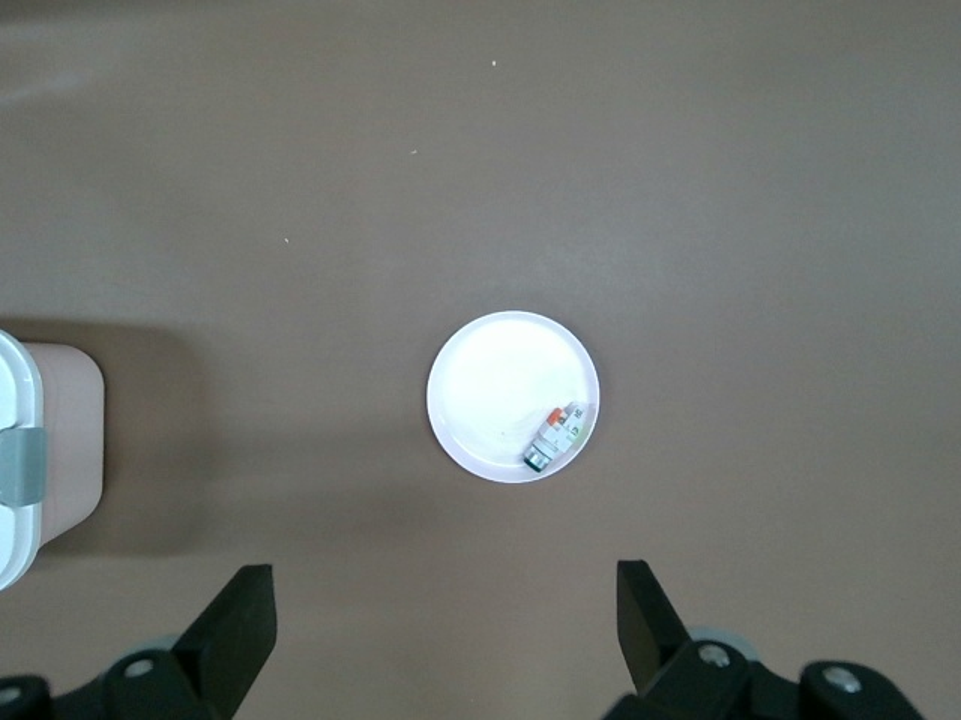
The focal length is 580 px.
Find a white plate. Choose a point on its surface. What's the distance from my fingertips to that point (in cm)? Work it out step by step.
Where the fingertips would meet: pixel (445, 573), depth: about 16.4 cm
White plate: pixel (512, 366), depth: about 63.3 cm
Forward = object depth - fingertip depth = 63.3 - 16.4 = 46.9 cm
Right of the fingertips: about 4.2 cm
Down from the fingertips: about -5.5 cm
Total distance = sqrt(forward^2 + right^2 + down^2) = sqrt(46.9^2 + 4.2^2 + (-5.5)^2) = 47.4 cm
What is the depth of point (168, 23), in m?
0.617
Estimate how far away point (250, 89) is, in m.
0.621
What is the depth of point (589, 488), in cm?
64.4
